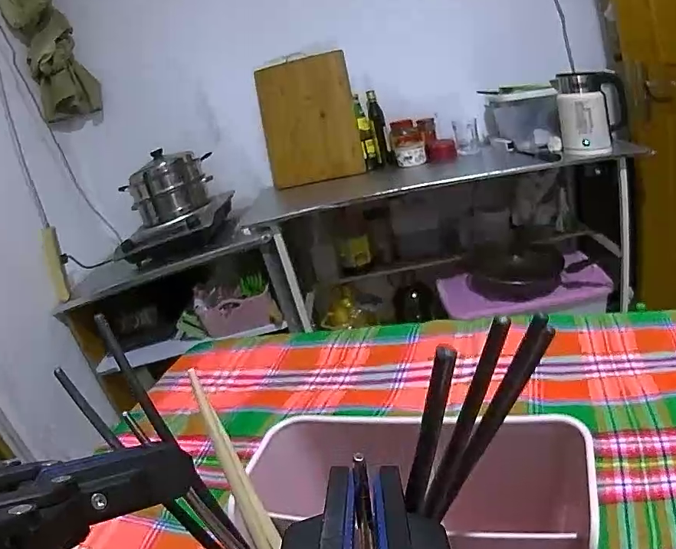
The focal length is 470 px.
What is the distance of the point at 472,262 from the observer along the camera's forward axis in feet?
4.99

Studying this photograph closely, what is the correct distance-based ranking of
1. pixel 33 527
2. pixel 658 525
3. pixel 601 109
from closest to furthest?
pixel 33 527
pixel 658 525
pixel 601 109

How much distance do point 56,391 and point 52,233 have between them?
492mm

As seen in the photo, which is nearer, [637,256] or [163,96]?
[637,256]

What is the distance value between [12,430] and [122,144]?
3.540 ft

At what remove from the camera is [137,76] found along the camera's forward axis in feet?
5.04

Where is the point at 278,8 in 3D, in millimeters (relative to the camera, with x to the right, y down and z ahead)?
(-212, -948, 1467)

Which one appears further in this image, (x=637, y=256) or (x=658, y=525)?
(x=637, y=256)

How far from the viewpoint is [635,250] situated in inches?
53.95

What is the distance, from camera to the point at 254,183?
5.540ft

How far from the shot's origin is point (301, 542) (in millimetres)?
88

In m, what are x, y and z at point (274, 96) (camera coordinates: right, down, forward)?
(-0.222, -0.626, 1.551)

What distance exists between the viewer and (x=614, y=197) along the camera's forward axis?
131.4 cm

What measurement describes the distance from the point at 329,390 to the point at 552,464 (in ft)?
1.08

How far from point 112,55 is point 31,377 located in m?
1.17

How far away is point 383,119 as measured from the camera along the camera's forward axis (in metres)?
1.55

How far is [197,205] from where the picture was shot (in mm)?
1410

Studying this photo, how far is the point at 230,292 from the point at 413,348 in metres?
0.93

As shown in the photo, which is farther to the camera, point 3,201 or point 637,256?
point 637,256

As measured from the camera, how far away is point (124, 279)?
1313 millimetres

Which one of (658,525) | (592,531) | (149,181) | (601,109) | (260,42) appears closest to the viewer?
(592,531)

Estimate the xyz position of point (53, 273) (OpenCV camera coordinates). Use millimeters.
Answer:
(-901, -41, 1308)

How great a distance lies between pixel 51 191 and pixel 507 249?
5.052 ft
